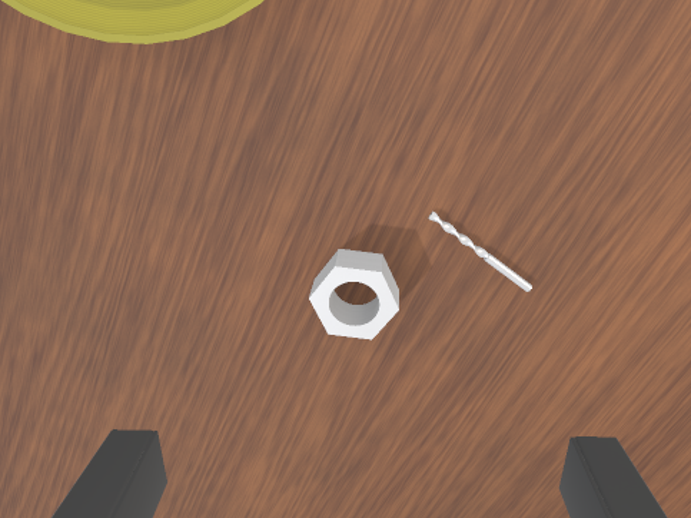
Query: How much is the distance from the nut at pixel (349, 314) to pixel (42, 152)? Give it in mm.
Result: 168 mm.
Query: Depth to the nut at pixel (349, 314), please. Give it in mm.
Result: 284 mm.
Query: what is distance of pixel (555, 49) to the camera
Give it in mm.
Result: 230 mm.
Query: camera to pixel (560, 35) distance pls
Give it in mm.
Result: 228 mm.
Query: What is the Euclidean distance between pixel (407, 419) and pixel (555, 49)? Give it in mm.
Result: 213 mm.
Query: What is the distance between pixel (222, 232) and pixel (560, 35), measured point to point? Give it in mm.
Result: 180 mm.
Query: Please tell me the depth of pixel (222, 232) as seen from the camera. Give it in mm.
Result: 281 mm.
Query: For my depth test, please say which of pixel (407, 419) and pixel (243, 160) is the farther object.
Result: Pixel (407, 419).
